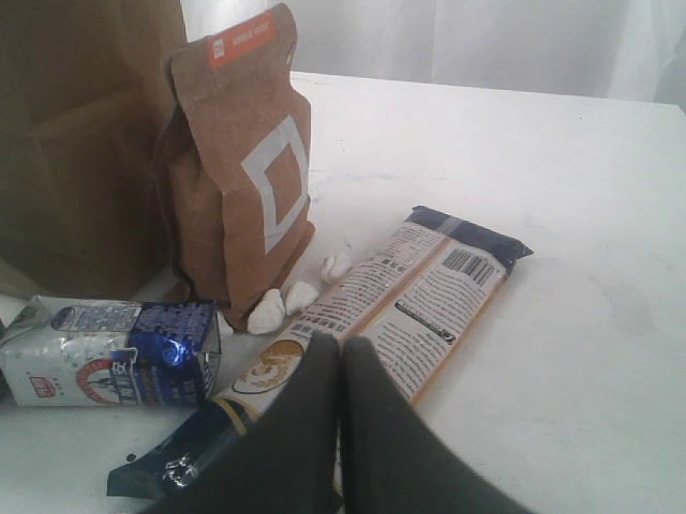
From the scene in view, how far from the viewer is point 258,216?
1.037 ft

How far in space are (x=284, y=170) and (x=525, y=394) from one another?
20.2cm

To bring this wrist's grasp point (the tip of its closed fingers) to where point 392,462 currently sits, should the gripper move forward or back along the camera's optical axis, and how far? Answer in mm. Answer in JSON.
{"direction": "back", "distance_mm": 49}

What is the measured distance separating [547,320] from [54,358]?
0.997ft

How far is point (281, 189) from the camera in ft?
1.110

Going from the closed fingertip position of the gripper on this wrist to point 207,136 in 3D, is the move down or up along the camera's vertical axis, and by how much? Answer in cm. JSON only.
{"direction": "up", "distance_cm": 8.2}

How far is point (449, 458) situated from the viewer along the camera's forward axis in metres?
0.073

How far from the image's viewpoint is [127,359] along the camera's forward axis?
0.887 ft

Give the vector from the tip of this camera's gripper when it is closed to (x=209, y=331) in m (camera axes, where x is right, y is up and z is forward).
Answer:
(-0.070, -0.020, 0.164)

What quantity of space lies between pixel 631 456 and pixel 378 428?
0.271m

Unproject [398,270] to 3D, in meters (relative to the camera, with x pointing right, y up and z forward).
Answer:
(0.039, -0.025, 0.365)

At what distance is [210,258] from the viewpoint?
317 mm

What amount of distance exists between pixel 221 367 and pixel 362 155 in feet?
0.980

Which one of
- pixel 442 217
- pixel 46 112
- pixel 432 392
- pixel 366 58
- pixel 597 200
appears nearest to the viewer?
pixel 46 112

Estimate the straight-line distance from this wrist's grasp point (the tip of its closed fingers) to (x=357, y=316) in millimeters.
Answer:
204

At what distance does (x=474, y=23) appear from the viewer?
746 millimetres

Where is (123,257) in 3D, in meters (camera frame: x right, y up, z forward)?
(-0.148, -0.016, 0.362)

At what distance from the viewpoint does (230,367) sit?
0.326m

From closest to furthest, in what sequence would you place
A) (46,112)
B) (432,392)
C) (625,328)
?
(46,112)
(432,392)
(625,328)

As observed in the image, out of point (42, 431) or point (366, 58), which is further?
point (366, 58)

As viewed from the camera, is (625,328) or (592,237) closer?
(625,328)

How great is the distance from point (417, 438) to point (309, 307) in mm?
265

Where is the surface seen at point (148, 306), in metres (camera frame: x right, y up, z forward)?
(-0.106, -0.040, 0.291)

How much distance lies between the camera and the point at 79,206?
318 mm

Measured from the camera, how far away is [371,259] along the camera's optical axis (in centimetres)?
37.6

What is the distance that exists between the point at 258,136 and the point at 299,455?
0.261m

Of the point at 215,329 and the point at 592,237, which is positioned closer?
the point at 215,329
